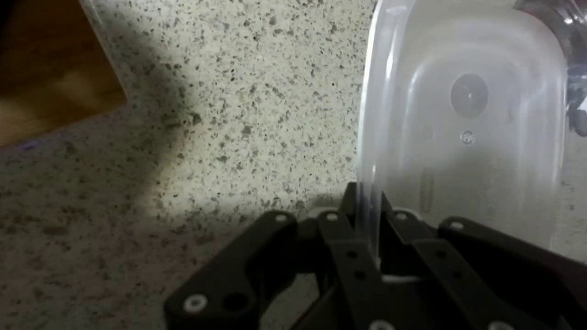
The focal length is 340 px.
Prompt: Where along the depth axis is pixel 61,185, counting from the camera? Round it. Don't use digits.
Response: Twenty-five centimetres

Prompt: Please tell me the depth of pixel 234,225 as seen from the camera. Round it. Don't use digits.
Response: Twenty-nine centimetres

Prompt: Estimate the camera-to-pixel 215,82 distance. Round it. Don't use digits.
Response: Twenty-six centimetres

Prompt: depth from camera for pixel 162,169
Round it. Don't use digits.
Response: Twenty-six centimetres

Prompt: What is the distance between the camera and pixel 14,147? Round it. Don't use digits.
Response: Twenty-three centimetres

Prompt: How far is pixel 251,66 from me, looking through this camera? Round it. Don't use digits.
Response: Twenty-seven centimetres

